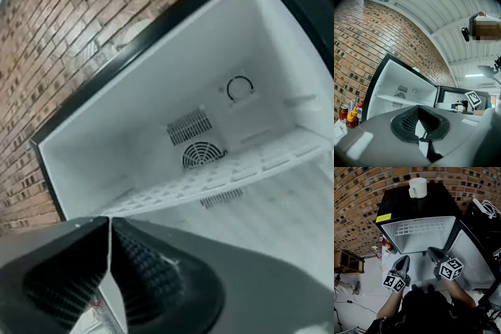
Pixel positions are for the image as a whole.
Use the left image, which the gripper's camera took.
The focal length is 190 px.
Input: Which would the camera see as farther away: the point at (236, 222) or the point at (46, 221)?
Output: The point at (46, 221)
Input: In this picture, how far from the camera is the point at (88, 199) in mm?
Output: 344mm
Input: need distance the point at (71, 137) to the point at (240, 39)
[mm]
Output: 290mm
Input: Along the viewing direction, how far away is the point at (71, 137) in mm?
Output: 295mm
Input: What distance is there between the point at (236, 222) and the point at (46, 221) in mm?
Output: 989mm
